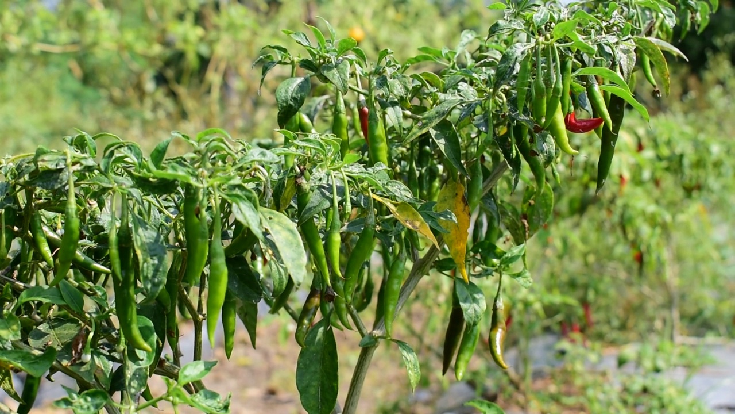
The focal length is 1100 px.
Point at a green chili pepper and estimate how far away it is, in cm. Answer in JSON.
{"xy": [215, 272], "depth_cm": 61.3}
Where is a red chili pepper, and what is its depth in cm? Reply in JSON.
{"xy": [364, 118], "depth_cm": 78.0}
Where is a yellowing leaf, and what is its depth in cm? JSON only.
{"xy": [459, 227], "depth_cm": 75.0}
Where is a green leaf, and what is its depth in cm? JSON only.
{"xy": [150, 256], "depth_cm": 60.7}
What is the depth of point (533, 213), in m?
0.888
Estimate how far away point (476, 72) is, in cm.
79.1
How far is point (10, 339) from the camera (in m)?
0.645
